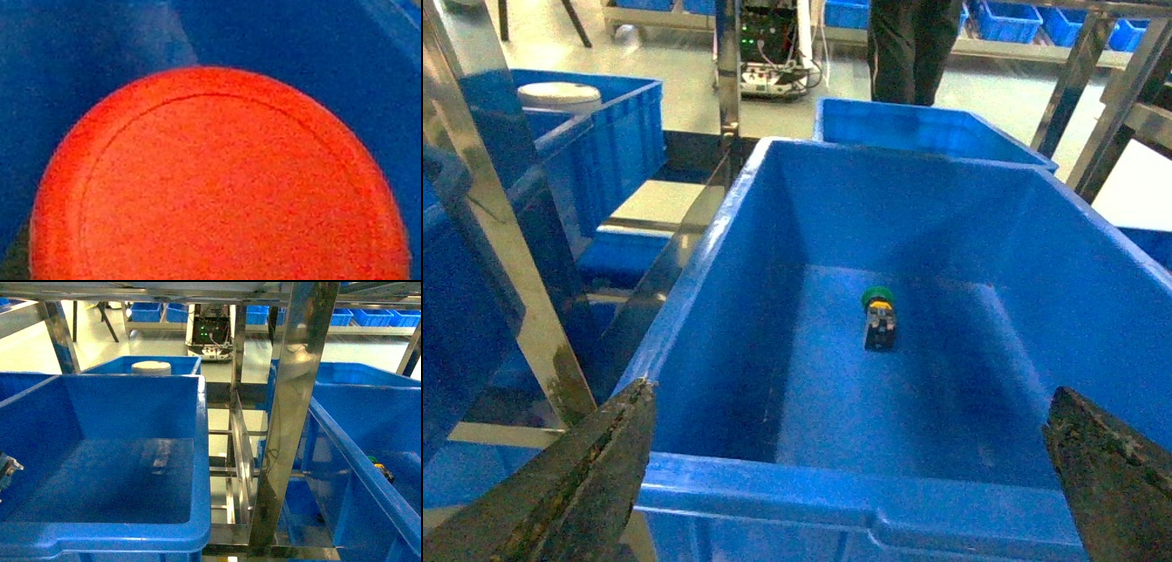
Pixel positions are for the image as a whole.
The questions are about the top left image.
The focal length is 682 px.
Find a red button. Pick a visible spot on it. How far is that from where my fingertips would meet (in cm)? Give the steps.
Where the fingertips would meet: at (172, 203), depth ≈ 10.0 cm
Red button: at (220, 245), depth ≈ 6.4 cm
Forward = object depth − fingertip depth = 6.4 − 10.0 = -3.6 cm
Right of the fingertips ≈ 0.1 cm
Down from the fingertips ≈ -0.4 cm
Total distance = √(forward² + right² + down²) = √((-3.6)² + 0.1² + (-0.4)²) = 3.6 cm
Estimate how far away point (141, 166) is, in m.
0.069
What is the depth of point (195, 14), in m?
0.577
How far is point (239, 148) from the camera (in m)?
0.069
